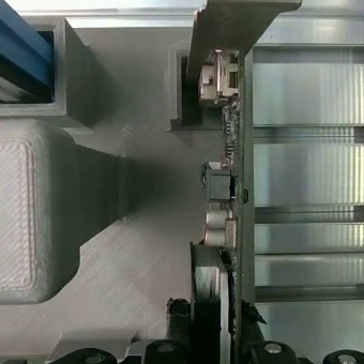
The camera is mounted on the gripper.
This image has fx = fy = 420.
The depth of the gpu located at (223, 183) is 5 inches.
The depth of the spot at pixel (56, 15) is 8 inches.
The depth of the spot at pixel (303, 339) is 8 inches.
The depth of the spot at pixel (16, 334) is 8 inches.
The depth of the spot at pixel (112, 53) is 8 inches.
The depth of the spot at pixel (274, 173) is 8 inches.
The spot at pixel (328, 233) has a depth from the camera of 8 inches.
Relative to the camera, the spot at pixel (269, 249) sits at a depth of 8 inches.
